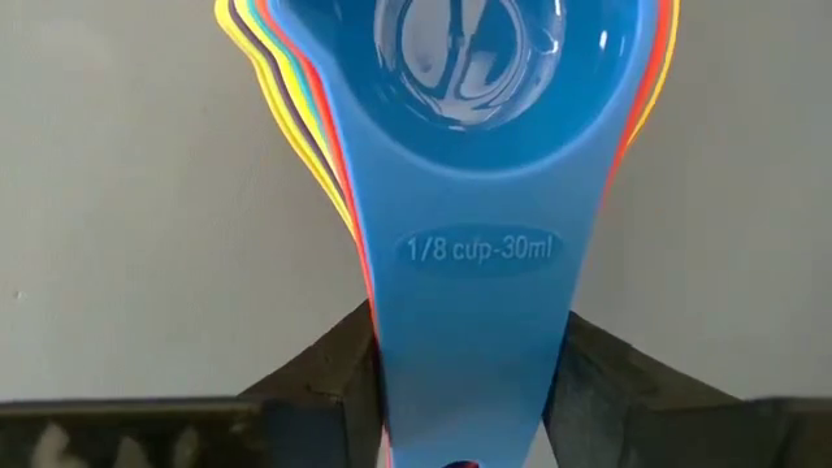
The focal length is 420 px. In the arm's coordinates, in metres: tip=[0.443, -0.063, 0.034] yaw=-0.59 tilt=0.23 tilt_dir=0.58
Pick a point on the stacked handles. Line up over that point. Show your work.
Stacked handles: pixel (475, 324)
Spot straight below the gripper: (458, 311)
Gap right in the image ~ -0.001 m
Gap up in the image ~ 0.004 m
Image right, in the arm's axes = (cos(yaw), sin(yaw)) = (cos(-0.59), sin(-0.59)) = (0.831, -0.556)
Image up, in the arm's axes = (-sin(yaw), cos(yaw)) = (0.556, 0.831)
Move = gap right * image right + gap up * image up = -0.001 * (0.831, -0.556) + 0.004 * (0.556, 0.831) = (0.001, 0.004) m
Target = tip + move = (0.443, -0.063) + (0.001, 0.004) = (0.444, -0.059) m
Distance to move = sqrt(0.001**2 + 0.004**2) = 0.004 m
Already lined up (within 0.02 m)? 0.004 < 0.02, so yes
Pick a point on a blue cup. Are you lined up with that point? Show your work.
Blue cup: pixel (475, 52)
Spot straight below the gripper: (458, 311)
Gap right in the image ~ -0.002 m
Gap up in the image ~ 0.057 m
Image right, in the arm's axes = (cos(yaw), sin(yaw)) = (cos(-0.59), sin(-0.59)) = (0.831, -0.556)
Image up, in the arm's axes = (-sin(yaw), cos(yaw)) = (0.556, 0.831)
Move = gap right * image right + gap up * image up = -0.002 * (0.831, -0.556) + 0.057 * (0.556, 0.831) = (0.030, 0.048) m
Target = tip + move = (0.443, -0.063) + (0.030, 0.048) = (0.473, -0.015) m
Distance to move = sqrt(0.030**2 + 0.048**2) = 0.057 m
Lined up (within 0.02 m)? 0.057 >= 0.02, so no
